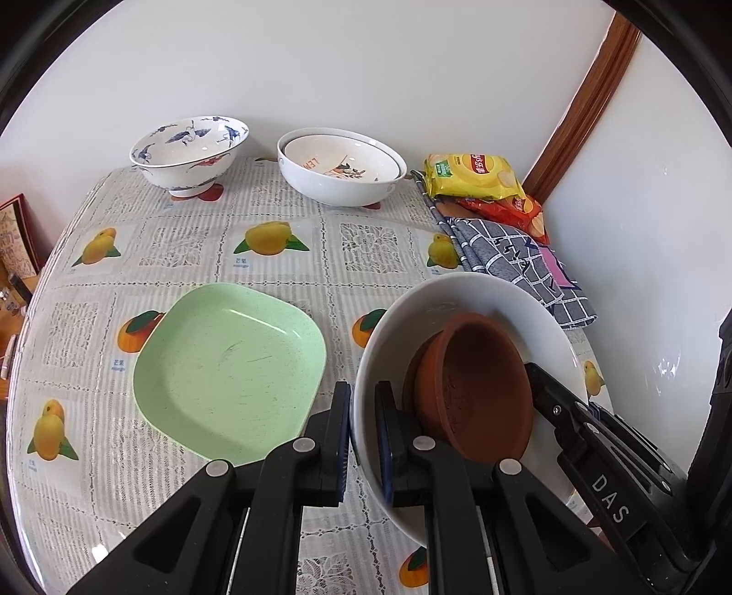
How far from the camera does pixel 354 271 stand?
0.327 metres

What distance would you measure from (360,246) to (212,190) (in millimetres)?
243

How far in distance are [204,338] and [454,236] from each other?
36.5cm

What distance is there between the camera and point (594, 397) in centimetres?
33.5

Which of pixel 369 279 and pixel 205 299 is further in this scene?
pixel 369 279

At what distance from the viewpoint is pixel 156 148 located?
28.7 centimetres

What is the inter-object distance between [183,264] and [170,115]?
314 millimetres

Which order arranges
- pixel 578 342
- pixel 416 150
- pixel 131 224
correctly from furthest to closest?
pixel 416 150 → pixel 578 342 → pixel 131 224

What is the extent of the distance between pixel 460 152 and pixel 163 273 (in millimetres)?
591

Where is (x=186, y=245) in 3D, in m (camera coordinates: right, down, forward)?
(-0.207, -0.087, 0.279)

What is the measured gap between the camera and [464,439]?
0.117m

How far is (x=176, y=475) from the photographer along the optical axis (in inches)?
6.40

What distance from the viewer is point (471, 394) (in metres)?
0.129

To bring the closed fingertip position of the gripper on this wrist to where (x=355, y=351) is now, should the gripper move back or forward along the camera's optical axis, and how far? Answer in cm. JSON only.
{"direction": "forward", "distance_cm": 14.1}

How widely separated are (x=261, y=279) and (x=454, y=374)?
22.7 cm

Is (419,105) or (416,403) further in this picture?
(419,105)

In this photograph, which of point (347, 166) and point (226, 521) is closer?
point (226, 521)

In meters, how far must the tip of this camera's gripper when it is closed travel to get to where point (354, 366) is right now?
0.134

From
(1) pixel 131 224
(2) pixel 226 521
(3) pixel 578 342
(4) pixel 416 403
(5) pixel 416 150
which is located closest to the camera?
(2) pixel 226 521

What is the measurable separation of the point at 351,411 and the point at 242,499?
1.81 inches

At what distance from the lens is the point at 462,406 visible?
12.7 cm

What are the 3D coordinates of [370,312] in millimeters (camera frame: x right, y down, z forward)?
(9, -7, 301)

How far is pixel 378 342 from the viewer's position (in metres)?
0.098

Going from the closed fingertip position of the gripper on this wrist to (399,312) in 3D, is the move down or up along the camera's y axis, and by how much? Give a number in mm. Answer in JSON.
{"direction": "up", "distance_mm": 37}

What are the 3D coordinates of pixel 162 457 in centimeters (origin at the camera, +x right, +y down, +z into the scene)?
(-16.3, 11.3, 16.7)

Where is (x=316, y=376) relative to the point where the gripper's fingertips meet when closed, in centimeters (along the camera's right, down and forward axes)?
(-3.4, 0.9, 8.0)

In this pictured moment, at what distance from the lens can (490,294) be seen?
128mm
